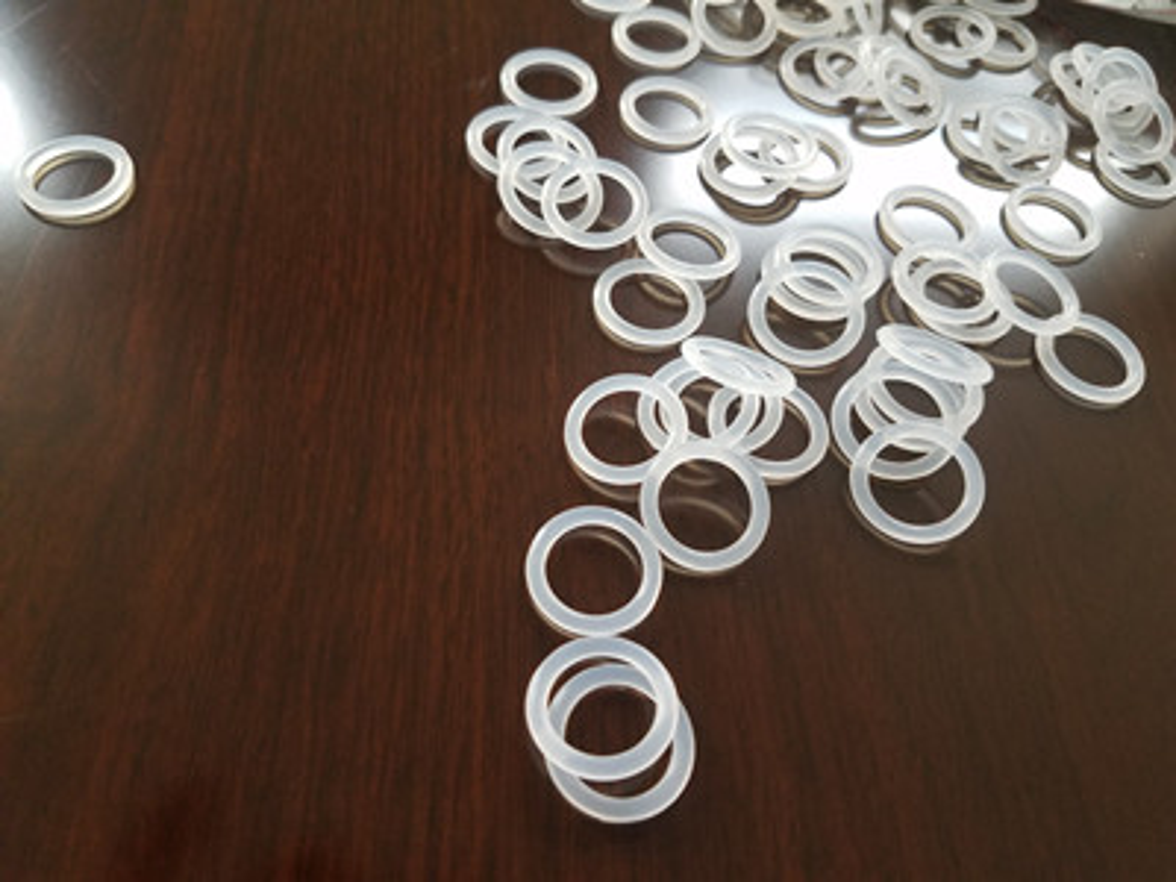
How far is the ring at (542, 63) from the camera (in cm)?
23.2
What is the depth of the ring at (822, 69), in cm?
28.8
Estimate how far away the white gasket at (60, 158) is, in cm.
23.5
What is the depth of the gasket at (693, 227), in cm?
24.0
